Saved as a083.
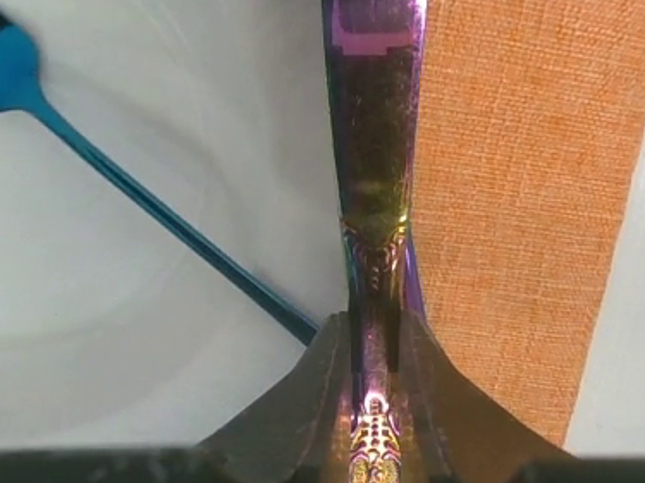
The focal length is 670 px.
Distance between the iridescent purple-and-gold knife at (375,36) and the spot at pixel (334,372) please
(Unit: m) 0.06 m.
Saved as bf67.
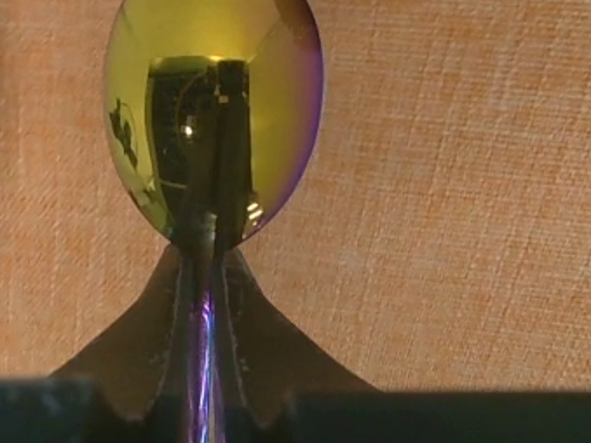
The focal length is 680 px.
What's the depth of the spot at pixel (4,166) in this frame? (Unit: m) 0.19 m.
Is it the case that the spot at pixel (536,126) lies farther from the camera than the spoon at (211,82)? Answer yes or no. Yes.
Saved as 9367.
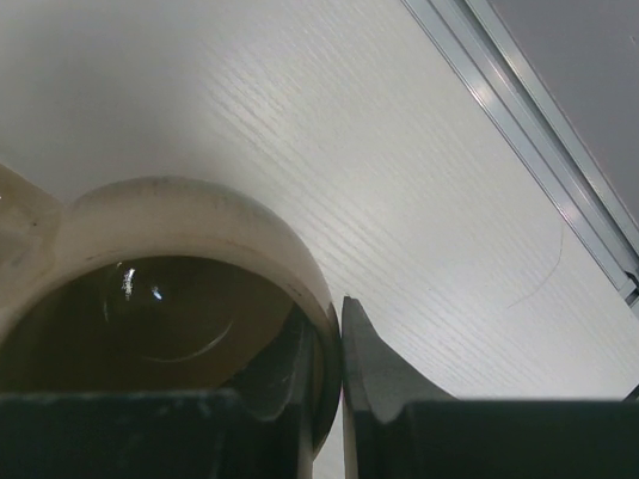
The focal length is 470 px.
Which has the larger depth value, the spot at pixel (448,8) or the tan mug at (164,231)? The spot at pixel (448,8).
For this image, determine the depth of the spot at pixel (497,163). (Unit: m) 0.22 m.
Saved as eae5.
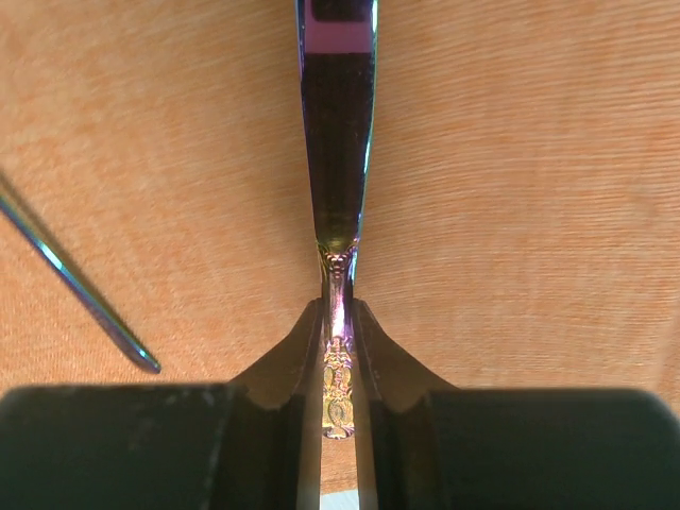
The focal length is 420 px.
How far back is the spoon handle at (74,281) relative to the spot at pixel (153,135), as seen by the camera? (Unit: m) 0.04 m.
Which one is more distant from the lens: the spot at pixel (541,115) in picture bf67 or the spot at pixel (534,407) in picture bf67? The spot at pixel (541,115) in picture bf67.
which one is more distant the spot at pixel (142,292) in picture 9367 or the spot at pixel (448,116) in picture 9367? The spot at pixel (448,116) in picture 9367.
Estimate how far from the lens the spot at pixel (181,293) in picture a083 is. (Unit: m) 0.21 m.
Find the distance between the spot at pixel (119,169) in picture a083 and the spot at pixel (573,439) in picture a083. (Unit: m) 0.19 m.
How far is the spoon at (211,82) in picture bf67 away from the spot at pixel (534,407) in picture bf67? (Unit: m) 0.10 m.
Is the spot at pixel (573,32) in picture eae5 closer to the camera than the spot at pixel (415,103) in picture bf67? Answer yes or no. Yes.
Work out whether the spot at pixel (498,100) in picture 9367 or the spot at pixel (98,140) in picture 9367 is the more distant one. The spot at pixel (498,100) in picture 9367.
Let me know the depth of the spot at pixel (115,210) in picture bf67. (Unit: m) 0.19 m.
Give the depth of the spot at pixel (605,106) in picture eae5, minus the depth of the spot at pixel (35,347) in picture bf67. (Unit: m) -0.11 m.
